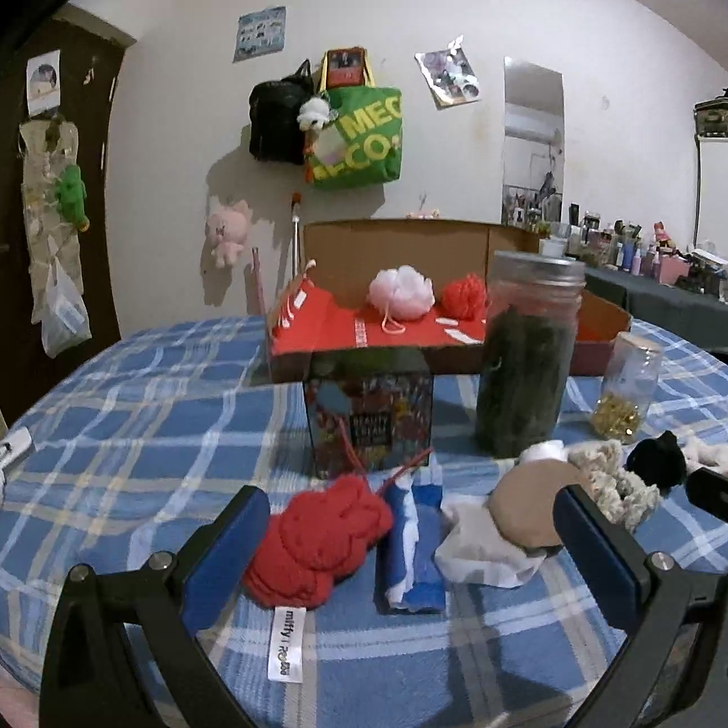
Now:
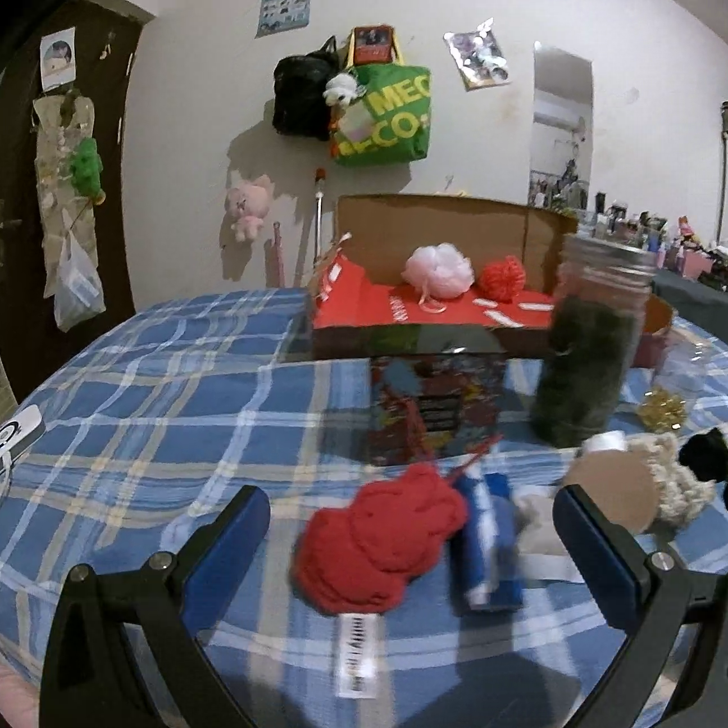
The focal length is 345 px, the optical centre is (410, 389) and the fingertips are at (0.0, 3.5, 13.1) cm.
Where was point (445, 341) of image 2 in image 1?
[372, 363]
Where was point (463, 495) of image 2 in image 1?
[390, 504]
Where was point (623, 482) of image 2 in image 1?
[556, 489]
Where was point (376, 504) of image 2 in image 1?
[302, 510]
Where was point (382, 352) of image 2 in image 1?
[314, 375]
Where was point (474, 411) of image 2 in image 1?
[405, 426]
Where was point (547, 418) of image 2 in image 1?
[487, 430]
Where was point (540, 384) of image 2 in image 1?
[478, 398]
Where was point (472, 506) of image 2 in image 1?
[398, 514]
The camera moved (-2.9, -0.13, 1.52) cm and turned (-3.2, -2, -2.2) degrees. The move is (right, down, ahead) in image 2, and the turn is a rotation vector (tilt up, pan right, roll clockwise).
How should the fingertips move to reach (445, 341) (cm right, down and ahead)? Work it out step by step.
In image 1: (372, 363)
Lens distortion: small
With the camera's turn undone = (372, 363) rotated by (3.2, 2, 2.2) degrees = (385, 342)
Parallax in x = 385 - 445 = -60 px
Pixels from centre = 385 - 410 = -25 px
Depth = (focal length * move right - pixels from centre * move ahead) / parallax = (345 * (-2.9) - (-25) * 1.52) / (-60) = (-1000.5 - (-38)) / (-60) = -962.5 / (-60) = 16.0 cm
Right of the camera = (x - centre x) * depth / focal length = (445 - 410) * 16.0 / 345 = 1.6 cm
Down from the camera = (y - centre y) * depth / focal length = (341 - 389) * 16.0 / 345 = -2.2 cm
From the fingertips = (right, down, depth) - fingertips = (1.6, -2.2, 16.0) - (0.0, 3.5, 13.1) = (1.6, -5.7, 2.9) cm
Between the fingers? no
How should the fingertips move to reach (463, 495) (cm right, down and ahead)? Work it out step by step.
In image 1: (390, 504)
Lens distortion: small
With the camera's turn undone = (390, 504) rotated by (3.2, 2, 2.2) degrees = (398, 482)
Parallax in x = 398 - 463 = -65 px
Pixels from centre = 398 - 410 = -12 px
Depth = (focal length * move right - pixels from centre * move ahead) / parallax = (345 * (-2.9) - (-12) * 1.52) / (-65) = (-1000.5 - (-18.24)) / (-65) = -982.26 / (-65) = 15.1 cm
Right of the camera ≈ 2.4 cm
Down from the camera ≈ 4.8 cm
From the fingertips = (right, down, depth) - fingertips = (2.4, 4.8, 15.1) - (0.0, 3.5, 13.1) = (2.4, 1.3, 2.0) cm
Between the fingers? no
